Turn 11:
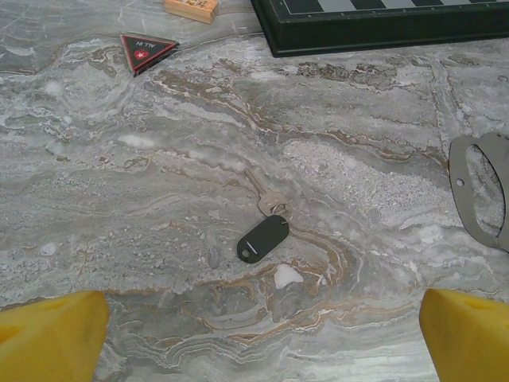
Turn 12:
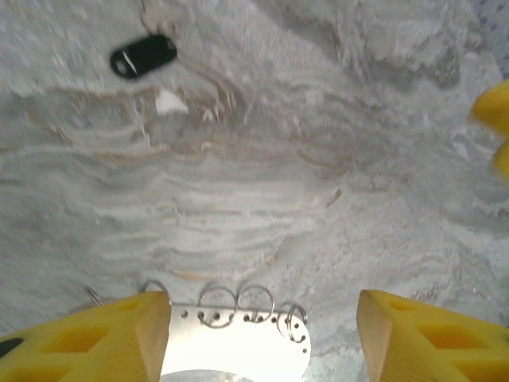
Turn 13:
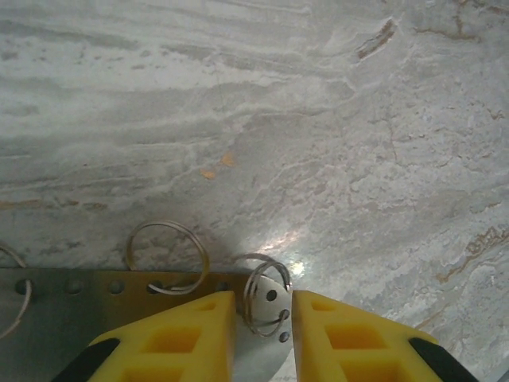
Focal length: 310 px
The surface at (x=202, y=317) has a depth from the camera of 0.074 metres.
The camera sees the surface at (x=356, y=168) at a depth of 0.120 metres.
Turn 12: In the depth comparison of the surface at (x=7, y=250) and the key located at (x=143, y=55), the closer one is the surface at (x=7, y=250).
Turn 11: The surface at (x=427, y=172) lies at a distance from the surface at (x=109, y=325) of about 0.300 metres.
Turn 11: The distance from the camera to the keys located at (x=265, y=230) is 0.250 metres.
